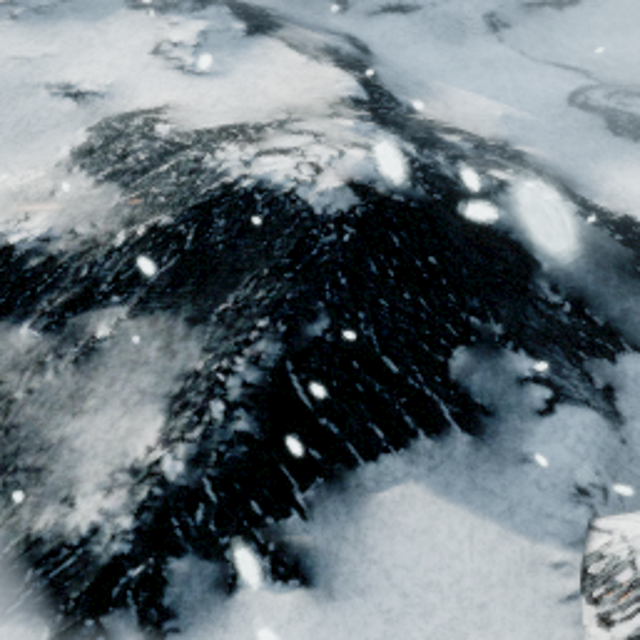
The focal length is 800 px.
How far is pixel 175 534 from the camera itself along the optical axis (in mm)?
3478

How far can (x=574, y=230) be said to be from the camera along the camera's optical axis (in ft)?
17.6

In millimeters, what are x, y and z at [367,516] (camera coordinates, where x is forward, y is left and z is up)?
(3742, -209, -945)

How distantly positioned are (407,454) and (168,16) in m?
5.06

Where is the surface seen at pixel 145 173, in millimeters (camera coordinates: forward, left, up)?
(5108, 1136, 914)

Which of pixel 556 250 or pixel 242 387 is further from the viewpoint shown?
pixel 556 250

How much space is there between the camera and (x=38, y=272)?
4.57m

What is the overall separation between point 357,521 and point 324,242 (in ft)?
5.15

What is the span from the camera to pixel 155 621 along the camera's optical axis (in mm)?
3241

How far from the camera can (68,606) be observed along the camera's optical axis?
323 centimetres

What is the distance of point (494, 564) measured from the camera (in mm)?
3668

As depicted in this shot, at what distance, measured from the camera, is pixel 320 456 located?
3.85m

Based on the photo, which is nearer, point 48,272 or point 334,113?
point 48,272

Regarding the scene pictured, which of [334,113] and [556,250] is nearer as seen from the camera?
[556,250]

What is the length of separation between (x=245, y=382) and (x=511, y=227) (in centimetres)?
212

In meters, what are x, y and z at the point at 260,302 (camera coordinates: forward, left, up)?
(4.30, 0.34, 0.07)

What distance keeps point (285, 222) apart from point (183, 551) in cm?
198

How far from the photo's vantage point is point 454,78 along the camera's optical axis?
7.71 meters

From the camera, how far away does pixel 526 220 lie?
5.30 m

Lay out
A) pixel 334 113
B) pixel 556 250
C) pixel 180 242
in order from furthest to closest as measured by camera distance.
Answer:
pixel 334 113 → pixel 556 250 → pixel 180 242

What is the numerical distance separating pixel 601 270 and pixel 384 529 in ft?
7.68

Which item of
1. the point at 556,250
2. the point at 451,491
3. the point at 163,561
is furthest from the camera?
the point at 556,250

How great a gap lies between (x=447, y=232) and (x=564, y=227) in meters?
0.93
